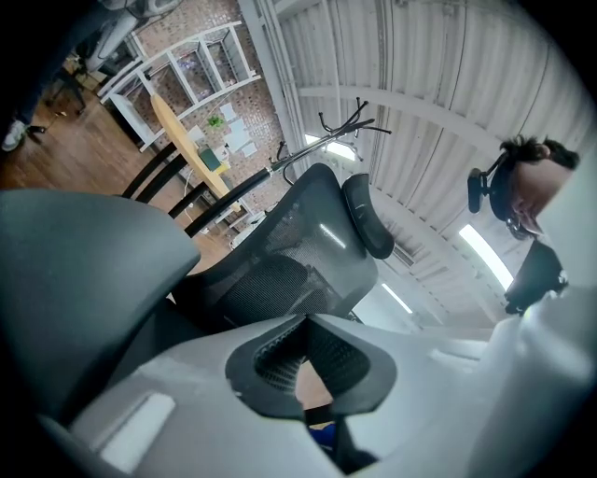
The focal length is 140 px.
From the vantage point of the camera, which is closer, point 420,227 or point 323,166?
point 323,166

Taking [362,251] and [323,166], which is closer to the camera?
[323,166]

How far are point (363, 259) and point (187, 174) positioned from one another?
2.915 m

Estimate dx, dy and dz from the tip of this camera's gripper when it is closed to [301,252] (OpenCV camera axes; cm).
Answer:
(-1.0, -2.6, 25.4)

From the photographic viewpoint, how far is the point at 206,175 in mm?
525

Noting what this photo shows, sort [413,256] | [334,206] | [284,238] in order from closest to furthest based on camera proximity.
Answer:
[284,238]
[334,206]
[413,256]

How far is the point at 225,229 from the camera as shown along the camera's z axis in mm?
2893

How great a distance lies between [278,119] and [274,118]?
8.1cm

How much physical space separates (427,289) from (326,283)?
3776 millimetres

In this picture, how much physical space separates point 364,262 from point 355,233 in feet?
0.390

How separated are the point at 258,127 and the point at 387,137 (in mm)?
2359

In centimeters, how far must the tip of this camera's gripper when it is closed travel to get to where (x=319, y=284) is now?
30.6

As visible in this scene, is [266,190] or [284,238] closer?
[284,238]

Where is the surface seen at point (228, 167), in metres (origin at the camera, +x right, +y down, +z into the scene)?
(-0.638, -0.640, 1.047)

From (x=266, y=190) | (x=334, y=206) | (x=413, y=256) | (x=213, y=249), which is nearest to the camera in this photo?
(x=334, y=206)

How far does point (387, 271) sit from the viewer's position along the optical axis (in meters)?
3.305

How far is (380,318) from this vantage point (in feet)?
11.608

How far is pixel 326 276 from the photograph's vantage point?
1.367 ft

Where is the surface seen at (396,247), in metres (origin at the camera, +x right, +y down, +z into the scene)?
(1.951, 0.121, 2.601)

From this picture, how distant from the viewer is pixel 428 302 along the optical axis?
259.4 centimetres

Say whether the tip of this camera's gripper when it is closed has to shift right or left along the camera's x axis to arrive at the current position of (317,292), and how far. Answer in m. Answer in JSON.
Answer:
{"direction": "right", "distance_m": 0.037}

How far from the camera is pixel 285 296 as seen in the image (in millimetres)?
342

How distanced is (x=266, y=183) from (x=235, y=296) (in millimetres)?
3448

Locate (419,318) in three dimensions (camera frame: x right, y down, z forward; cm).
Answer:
(336.3, 221.6, 307.1)

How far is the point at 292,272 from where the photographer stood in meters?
0.351

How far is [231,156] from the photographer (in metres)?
2.397

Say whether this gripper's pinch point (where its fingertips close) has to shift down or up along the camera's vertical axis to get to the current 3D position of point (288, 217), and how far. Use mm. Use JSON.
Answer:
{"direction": "up", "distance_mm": 113}
